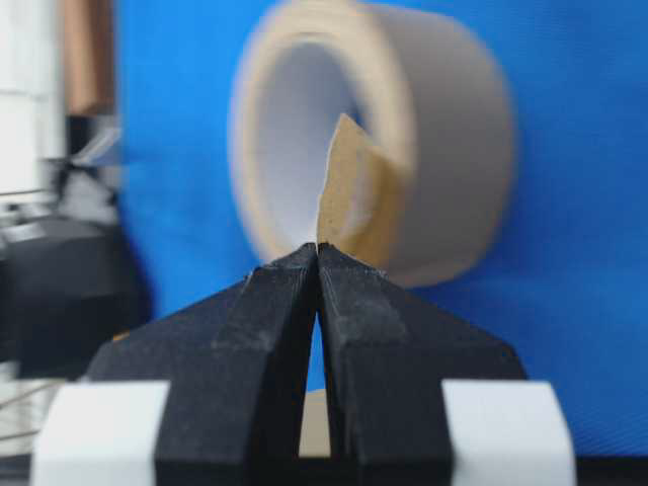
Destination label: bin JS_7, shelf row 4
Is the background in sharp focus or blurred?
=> The background is blurred.
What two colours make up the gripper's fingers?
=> The fingers are black with white sections.
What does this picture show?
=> A black gripper with white sections on its fingers is closed in front of a beige roll of tape on a blue surface, with blurry dark and brown objects at the left.
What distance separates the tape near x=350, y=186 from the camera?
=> about 17.9 centimeters
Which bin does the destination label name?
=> The label names bin JS_7.
